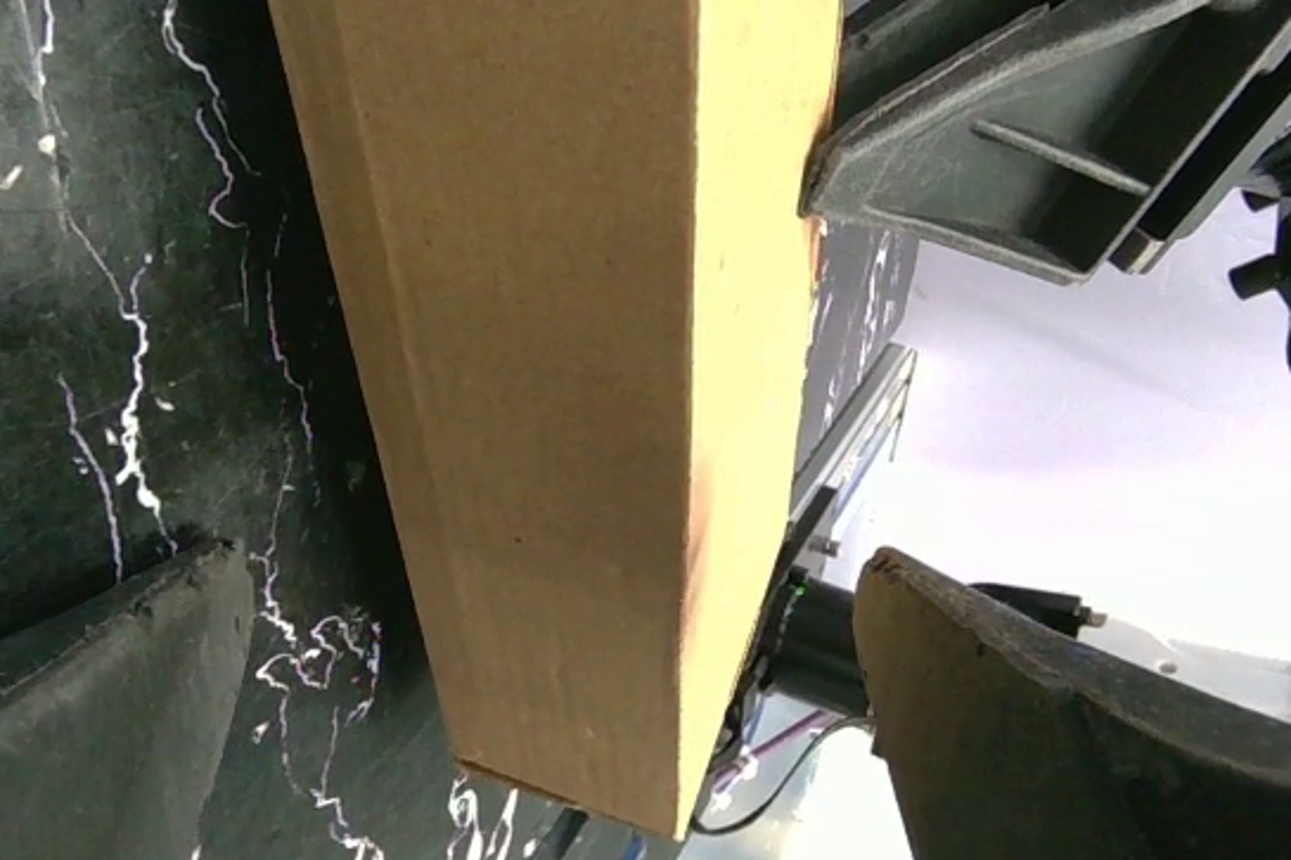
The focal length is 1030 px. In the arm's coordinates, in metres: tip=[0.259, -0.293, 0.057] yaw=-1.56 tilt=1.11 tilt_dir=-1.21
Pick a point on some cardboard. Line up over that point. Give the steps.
Cardboard: pixel (557, 43)
Going straight down, the gripper lands at: (539, 562)
Offset right in the picture ~ -0.007 m
Offset up in the picture ~ 0.073 m
Picture right, in the arm's axes = (cos(yaw), sin(yaw)) = (cos(-1.56), sin(-1.56)) = (0.011, -1.000)
Picture up, in the arm's axes = (-sin(yaw), cos(yaw)) = (1.000, 0.011)
Move = offset right * picture right + offset up * picture up = -0.007 * (0.011, -1.000) + 0.073 * (1.000, 0.011) = (0.073, 0.008) m
Goal = tip + move = (0.259, -0.293) + (0.073, 0.008) = (0.332, -0.285) m
Distance to move = sqrt(0.073**2 + 0.008**2) = 0.073 m
Lined up before the move (within 0.02 m)? 0.073 >= 0.02, so no
